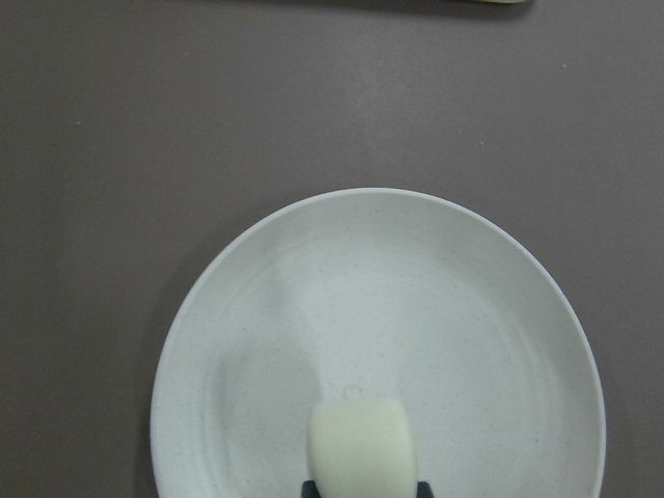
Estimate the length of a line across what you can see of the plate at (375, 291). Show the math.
Actual size ≈ 19.5 cm
Edge pixels: (165, 343), (587, 343)
Size in pixels = 587 - 165 = 422 px
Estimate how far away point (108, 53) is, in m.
0.268
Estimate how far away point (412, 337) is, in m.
0.243
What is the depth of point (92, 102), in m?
0.258
